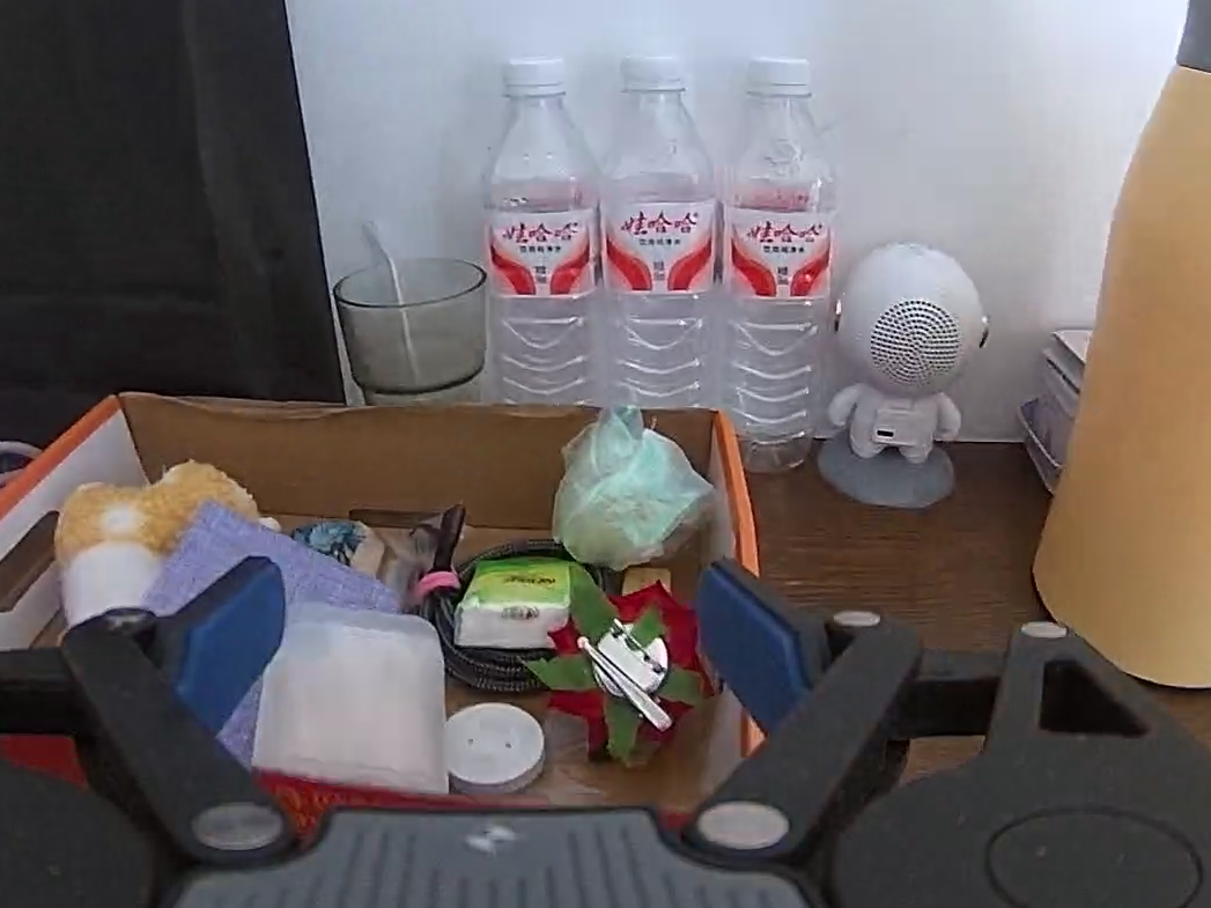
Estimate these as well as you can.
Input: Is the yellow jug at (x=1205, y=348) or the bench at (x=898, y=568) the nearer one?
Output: the yellow jug
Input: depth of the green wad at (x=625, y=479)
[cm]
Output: 34.6 cm
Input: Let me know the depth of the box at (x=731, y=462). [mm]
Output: 348 mm
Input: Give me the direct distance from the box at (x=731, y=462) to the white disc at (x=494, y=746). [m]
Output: 0.150 m
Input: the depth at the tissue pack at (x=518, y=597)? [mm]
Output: 327 mm
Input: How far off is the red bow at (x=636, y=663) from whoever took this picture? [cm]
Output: 28.7 cm
